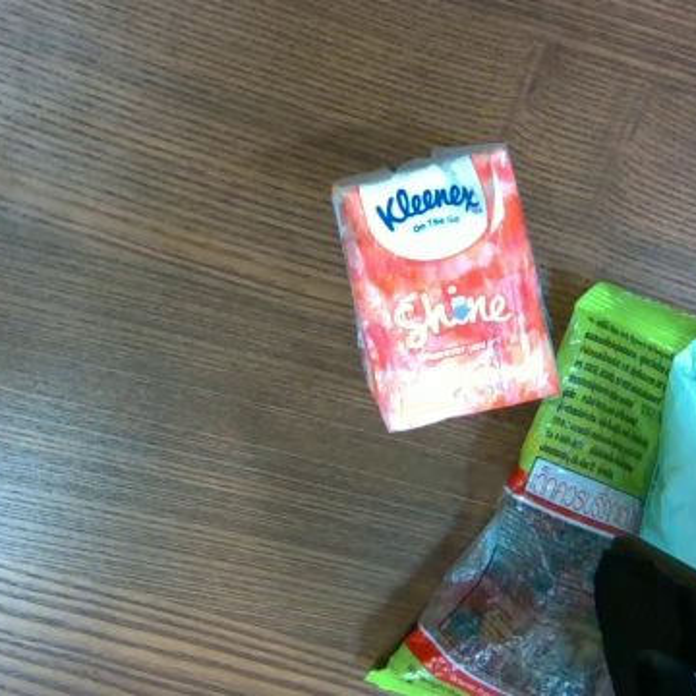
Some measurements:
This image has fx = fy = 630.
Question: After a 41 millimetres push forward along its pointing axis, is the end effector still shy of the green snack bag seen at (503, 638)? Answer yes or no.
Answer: Yes

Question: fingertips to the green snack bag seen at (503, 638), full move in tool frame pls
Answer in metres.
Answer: Shift 0.075 metres right, 0.112 metres down and 0.079 metres forward.

